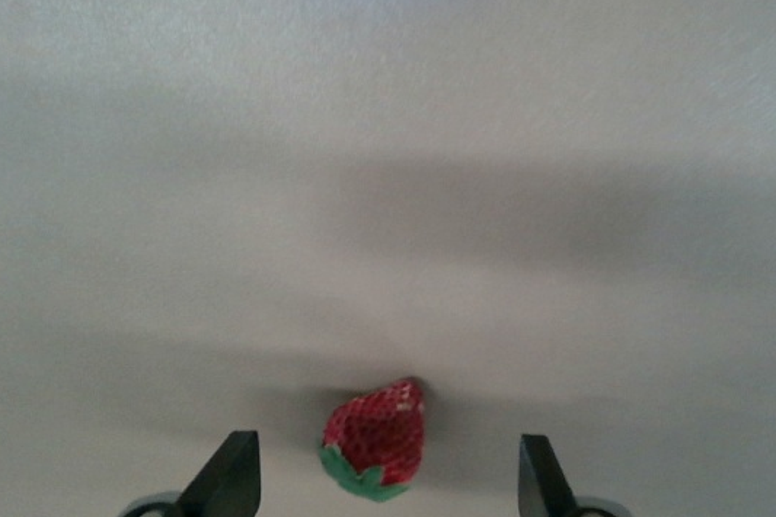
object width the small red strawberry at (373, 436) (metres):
0.031
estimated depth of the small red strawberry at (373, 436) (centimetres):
16.6
